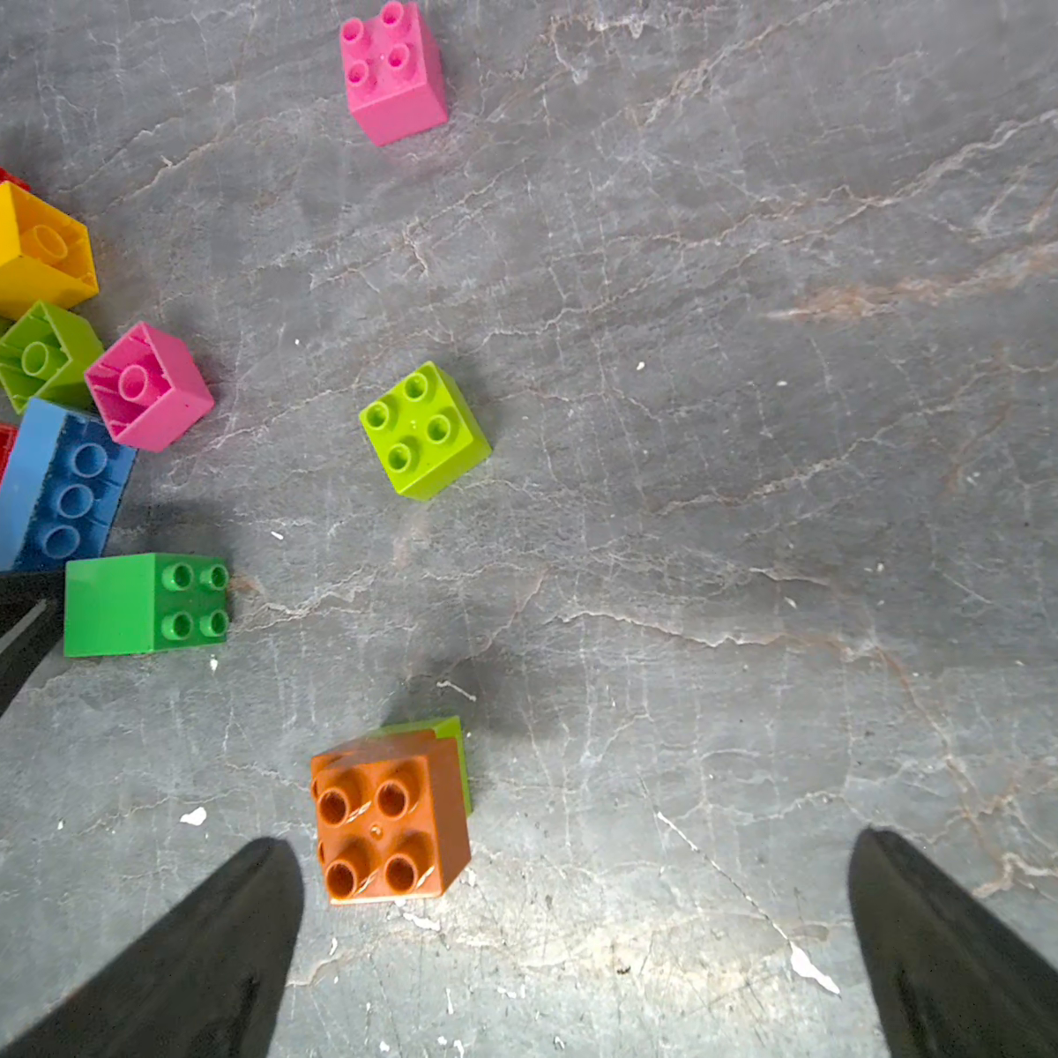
| the tilted pink brick at (150, 385) depth from viewpoint | 22 centimetres |
| the green brick at (142, 606) est. width | 3 centimetres |
| distance from the lime square brick at (41, 358) to the orange brick at (386, 823) | 24 centimetres |
| the pink studded brick at (390, 75) or the orange brick at (386, 823) farther away | The pink studded brick |
| sensor-to-yellow brick at (14, 246) distance | 23 centimetres |
